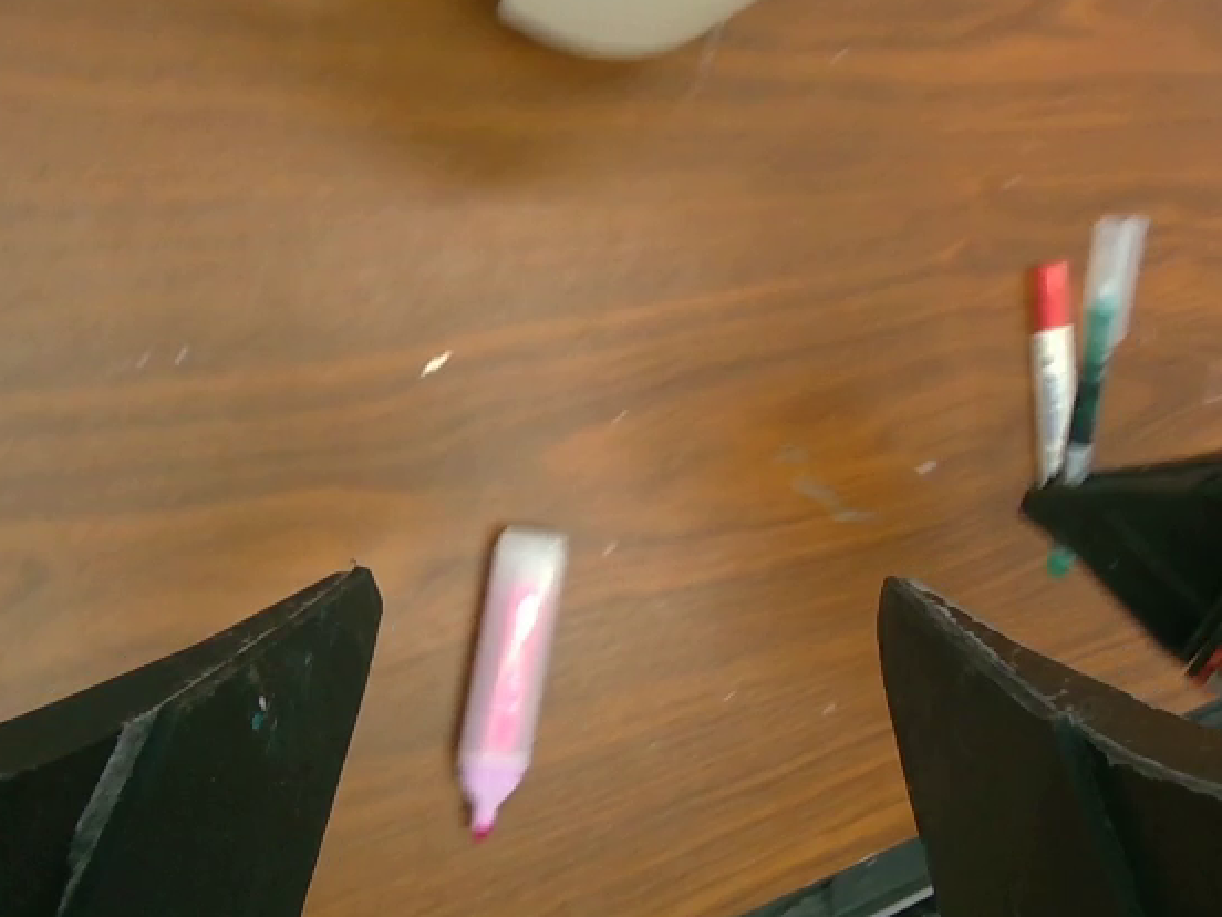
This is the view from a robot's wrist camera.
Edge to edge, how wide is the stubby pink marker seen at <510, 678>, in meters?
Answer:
around 0.024 m
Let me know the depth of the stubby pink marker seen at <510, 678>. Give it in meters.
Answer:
around 0.280 m
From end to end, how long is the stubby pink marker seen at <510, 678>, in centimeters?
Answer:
around 10.3 cm
